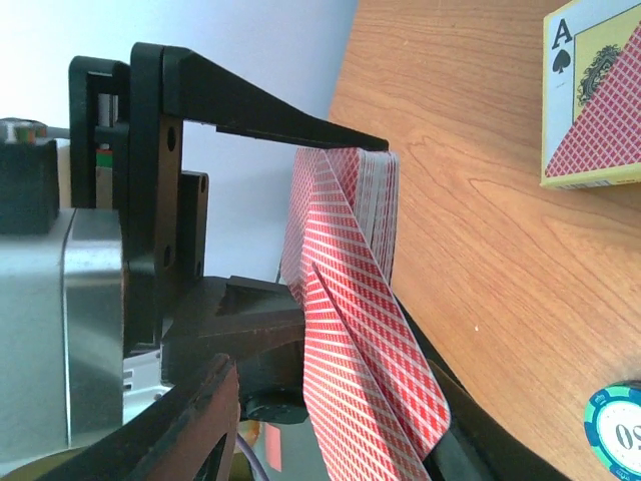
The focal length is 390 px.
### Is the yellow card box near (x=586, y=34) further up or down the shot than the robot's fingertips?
Up.

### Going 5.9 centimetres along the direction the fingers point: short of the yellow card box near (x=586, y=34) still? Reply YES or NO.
YES.

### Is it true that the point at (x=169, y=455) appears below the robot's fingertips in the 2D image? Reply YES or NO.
YES.

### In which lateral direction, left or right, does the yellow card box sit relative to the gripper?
Right.

